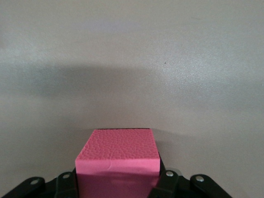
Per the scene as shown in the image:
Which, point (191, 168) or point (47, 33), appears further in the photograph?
point (191, 168)

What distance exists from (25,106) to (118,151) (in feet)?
0.377

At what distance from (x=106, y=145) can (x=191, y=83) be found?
10.2cm

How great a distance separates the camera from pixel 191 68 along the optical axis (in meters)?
0.159

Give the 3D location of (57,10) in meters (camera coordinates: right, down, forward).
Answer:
(-0.072, -0.086, 0.151)

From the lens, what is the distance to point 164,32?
0.154m

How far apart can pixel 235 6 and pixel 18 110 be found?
0.786 feet

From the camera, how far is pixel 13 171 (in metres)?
0.177

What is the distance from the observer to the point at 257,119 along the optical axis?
167mm

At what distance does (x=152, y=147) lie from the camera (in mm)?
129

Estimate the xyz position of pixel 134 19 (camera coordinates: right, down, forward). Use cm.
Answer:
(0.1, -7.6, 15.2)

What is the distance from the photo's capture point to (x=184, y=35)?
0.154 metres

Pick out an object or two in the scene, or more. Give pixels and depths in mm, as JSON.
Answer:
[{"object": "red block", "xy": [117, 162], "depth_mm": 112}]

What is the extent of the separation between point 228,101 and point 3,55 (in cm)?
23.4

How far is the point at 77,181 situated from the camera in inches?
4.55

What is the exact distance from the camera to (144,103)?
0.541 ft

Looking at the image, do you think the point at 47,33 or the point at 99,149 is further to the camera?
the point at 47,33

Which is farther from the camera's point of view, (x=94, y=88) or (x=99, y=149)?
(x=94, y=88)
